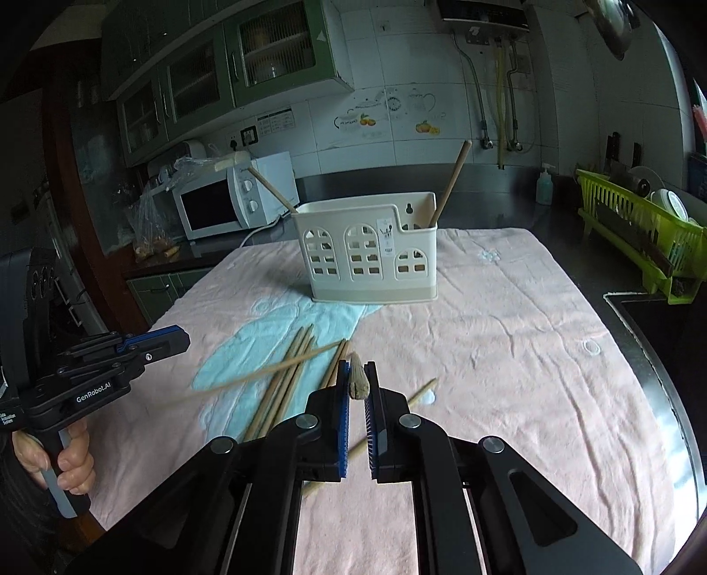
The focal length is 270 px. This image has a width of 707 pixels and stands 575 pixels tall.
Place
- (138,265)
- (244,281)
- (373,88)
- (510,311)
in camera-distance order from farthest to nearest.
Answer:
(138,265) → (373,88) → (244,281) → (510,311)

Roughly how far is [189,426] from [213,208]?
2.918 ft

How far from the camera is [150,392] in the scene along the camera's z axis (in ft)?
0.968

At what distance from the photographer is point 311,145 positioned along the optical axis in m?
1.041

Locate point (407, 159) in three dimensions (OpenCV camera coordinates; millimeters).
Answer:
(231, -590, 1011)

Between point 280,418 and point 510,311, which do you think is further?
point 510,311

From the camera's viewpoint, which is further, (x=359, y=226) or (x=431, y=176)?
(x=431, y=176)

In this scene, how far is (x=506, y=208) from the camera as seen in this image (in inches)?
30.27

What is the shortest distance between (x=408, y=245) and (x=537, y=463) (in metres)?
0.290

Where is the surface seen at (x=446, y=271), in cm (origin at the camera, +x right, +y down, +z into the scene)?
(16.1, -5.0, 44.1)

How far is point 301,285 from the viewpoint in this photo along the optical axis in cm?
48.1

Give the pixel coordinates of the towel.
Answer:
(302,394)

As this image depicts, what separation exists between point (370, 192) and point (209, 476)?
1.173 metres

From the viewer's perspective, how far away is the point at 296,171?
1.119 m

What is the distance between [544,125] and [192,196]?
1450 mm

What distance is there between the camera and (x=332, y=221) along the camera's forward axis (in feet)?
1.124

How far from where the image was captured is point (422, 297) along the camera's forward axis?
15.01 inches

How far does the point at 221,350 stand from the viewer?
359 mm
